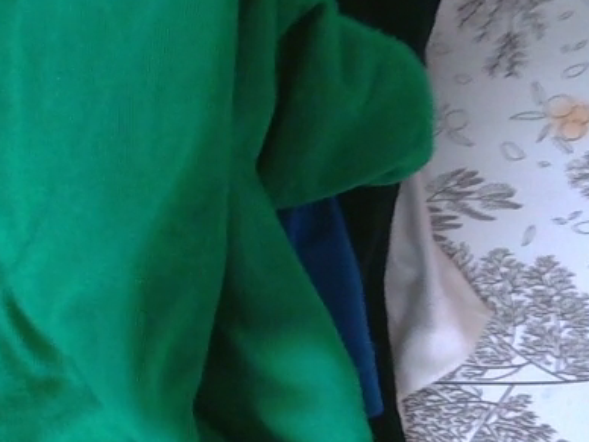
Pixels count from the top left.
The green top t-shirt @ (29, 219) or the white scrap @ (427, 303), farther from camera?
the white scrap
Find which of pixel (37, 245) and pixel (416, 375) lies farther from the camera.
pixel (416, 375)
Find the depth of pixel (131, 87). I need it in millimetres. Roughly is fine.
132 mm
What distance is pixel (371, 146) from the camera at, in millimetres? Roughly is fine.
148 mm
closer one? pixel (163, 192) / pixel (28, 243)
pixel (163, 192)
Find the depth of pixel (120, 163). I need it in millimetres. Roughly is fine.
132 mm
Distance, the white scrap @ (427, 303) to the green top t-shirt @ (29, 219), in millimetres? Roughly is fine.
141 mm
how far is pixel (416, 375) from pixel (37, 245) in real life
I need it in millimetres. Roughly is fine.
140 mm
